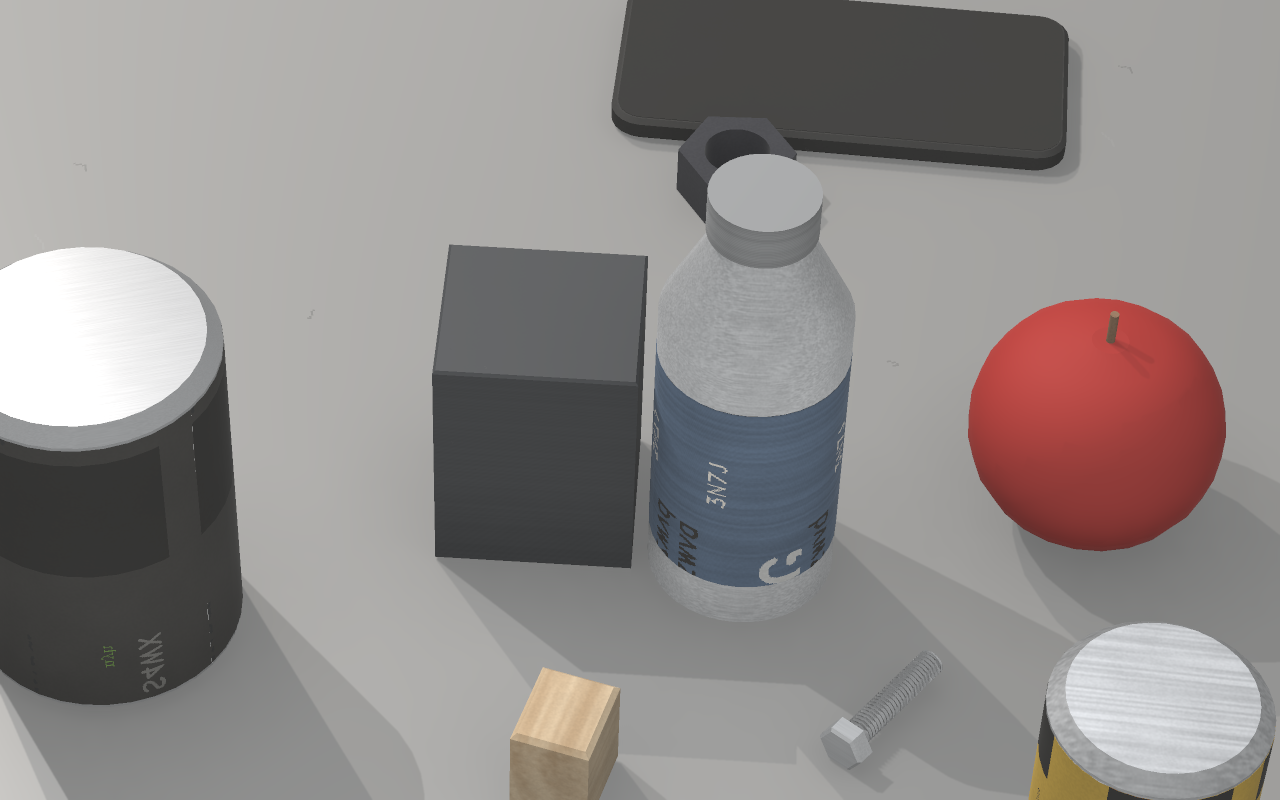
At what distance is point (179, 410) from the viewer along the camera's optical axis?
940mm

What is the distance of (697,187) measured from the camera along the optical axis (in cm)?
114.6

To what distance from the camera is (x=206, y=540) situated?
98.1cm

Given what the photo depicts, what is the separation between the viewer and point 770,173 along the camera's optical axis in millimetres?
960

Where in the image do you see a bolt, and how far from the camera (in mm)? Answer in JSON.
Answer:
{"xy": [878, 712], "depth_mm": 1003}

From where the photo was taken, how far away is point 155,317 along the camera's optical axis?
3.144 ft

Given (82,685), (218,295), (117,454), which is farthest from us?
(218,295)

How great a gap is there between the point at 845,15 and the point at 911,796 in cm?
31.8

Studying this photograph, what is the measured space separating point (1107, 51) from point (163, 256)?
319mm

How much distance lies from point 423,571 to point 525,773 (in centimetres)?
9.3

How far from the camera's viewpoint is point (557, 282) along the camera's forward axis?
1.02m

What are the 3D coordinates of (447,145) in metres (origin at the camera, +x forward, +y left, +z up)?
(1.173, 0.061, 0.081)

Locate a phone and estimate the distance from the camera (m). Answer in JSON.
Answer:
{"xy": [850, 77], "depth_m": 1.189}

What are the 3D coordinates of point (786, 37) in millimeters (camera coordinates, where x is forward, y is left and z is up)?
(1202, -48, 118)

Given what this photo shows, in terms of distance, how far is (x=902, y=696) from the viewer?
3.308 ft

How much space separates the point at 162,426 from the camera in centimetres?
93.7

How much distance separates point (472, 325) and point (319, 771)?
0.420 ft

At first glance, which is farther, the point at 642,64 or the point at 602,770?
the point at 642,64
